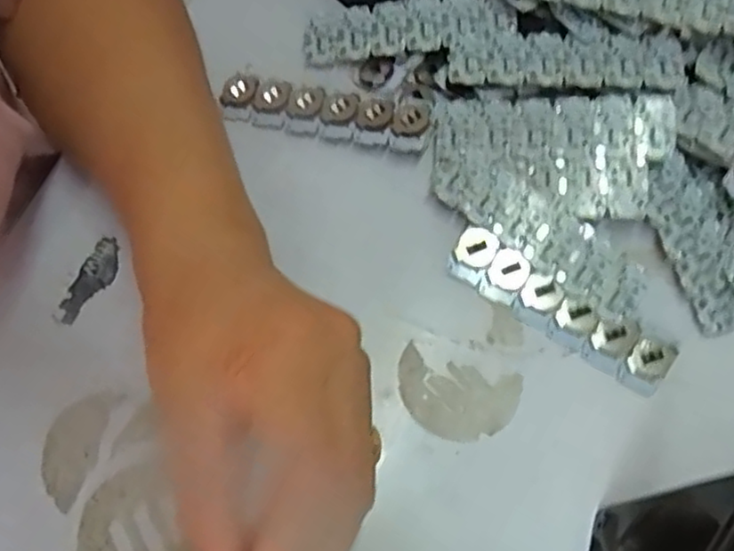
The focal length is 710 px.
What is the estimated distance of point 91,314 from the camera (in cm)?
32.2

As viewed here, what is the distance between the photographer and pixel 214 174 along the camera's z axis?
0.960 ft

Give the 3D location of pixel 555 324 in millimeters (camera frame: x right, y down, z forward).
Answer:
(85, 22, 324)

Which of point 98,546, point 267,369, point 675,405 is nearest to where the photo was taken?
point 267,369

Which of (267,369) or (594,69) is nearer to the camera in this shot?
(267,369)

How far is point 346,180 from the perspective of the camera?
356 millimetres

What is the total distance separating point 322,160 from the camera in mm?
359

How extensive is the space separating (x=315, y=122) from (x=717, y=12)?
194 mm

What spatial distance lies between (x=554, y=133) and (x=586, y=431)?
0.140 metres

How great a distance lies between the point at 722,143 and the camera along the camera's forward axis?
0.336 meters

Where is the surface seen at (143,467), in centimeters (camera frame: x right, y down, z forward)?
(-9.4, 8.1, 29.2)

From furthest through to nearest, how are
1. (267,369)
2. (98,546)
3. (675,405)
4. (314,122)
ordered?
(314,122)
(675,405)
(98,546)
(267,369)

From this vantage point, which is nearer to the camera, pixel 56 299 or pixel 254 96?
pixel 56 299

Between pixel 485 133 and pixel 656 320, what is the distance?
0.118 metres

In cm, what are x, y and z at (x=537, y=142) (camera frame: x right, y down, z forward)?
(8.1, -6.3, 34.3)

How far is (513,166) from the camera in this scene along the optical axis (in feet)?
1.127

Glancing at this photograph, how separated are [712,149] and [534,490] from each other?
0.585ft

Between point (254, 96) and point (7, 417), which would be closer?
point (7, 417)

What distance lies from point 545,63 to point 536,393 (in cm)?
15.8

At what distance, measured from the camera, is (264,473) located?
0.671ft

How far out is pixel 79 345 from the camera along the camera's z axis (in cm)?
31.5

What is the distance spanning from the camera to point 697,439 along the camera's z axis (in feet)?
1.020

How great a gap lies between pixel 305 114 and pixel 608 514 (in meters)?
0.232
